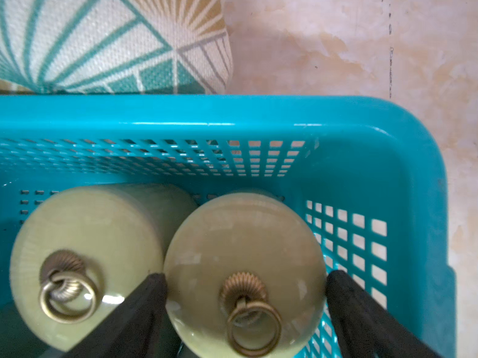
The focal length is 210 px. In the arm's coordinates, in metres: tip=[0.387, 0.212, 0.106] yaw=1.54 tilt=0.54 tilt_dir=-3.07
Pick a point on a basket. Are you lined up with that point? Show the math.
Basket: pixel (203, 115)
Spot straight below the gripper: (244, 289)
Error right in the picture ≈ -0.016 m
Error up in the picture ≈ 0.073 m
Picture right, in the arm's axes = (cos(yaw), sin(yaw)) = (cos(1.54), sin(1.54)) = (0.031, 1.000)
Picture up, in the arm's axes = (-sin(yaw), cos(yaw)) = (-1.000, 0.031)
Move = error right · picture right + error up · picture up = -0.016 · (0.031, 1.000) + 0.073 · (-1.000, 0.031) = (-0.073, -0.014) m
Target = tip + move = (0.387, 0.212) + (-0.073, -0.014) = (0.314, 0.198) m
Distance to move = √((-0.073)² + (-0.014)²) = 0.074 m
Lined up (within 0.02 m)? 0.074 ≥ 0.02, so no
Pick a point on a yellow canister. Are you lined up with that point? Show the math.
Yellow canister: pixel (243, 239)
Spot straight below the gripper: (244, 289)
Error right in the picture ≈ 0.000 m
Error up in the picture ≈ 0.023 m
Picture right, in the arm's axes = (cos(yaw), sin(yaw)) = (cos(1.54), sin(1.54)) = (0.031, 1.000)
Picture up, in the arm's axes = (-sin(yaw), cos(yaw)) = (-1.000, 0.031)
Move = error right · picture right + error up · picture up = 0.000 · (0.031, 1.000) + 0.023 · (-1.000, 0.031) = (-0.023, 0.001) m
Target = tip + move = (0.387, 0.212) + (-0.023, 0.001) = (0.364, 0.213) m
Distance to move = √((-0.023)² + 0.001²) = 0.023 m
Lined up (within 0.02 m)? 0.023 ≥ 0.02, so no
